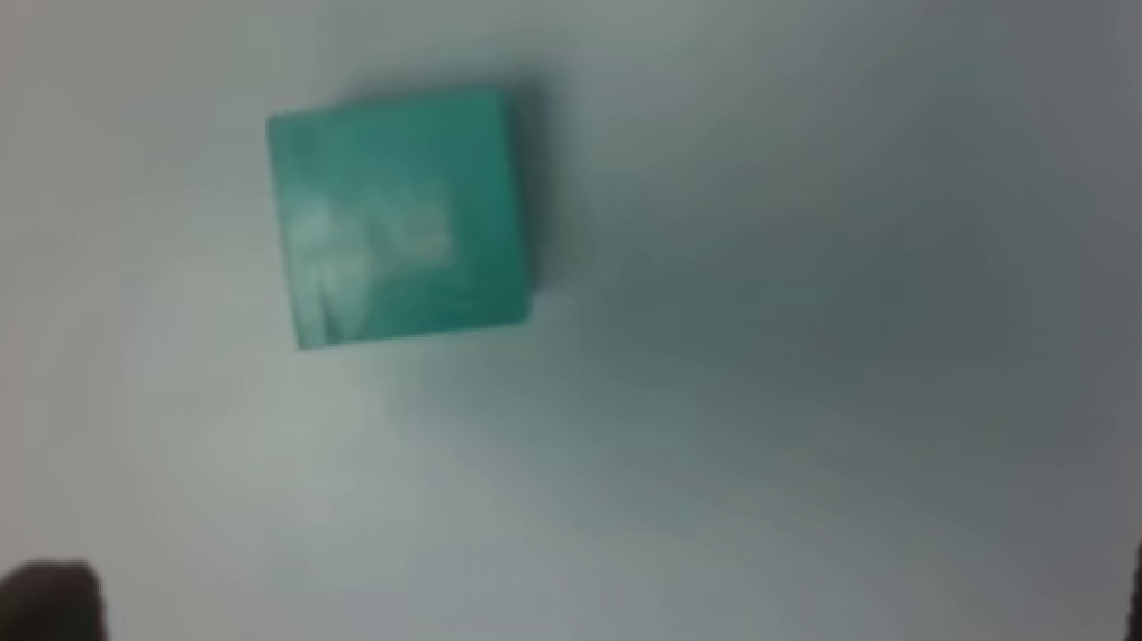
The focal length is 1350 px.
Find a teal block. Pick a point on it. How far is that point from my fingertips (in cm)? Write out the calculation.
Where the fingertips would meet: pixel (600, 624), depth ~ 12.0 cm
Teal block: pixel (403, 219), depth ~ 22.7 cm
Ahead = object depth - fingertip depth = 22.7 - 12.0 = 10.7 cm
Right of the fingertips ~ -2.9 cm
Down from the fingertips ~ -4.0 cm
Total distance = sqrt(ahead**2 + right**2 + down**2) = sqrt(10.7**2 + (-2.9)**2 + (-4.0)**2) = 11.8 cm
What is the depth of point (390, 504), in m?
0.260
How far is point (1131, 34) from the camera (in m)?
0.253
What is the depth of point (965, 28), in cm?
25.4
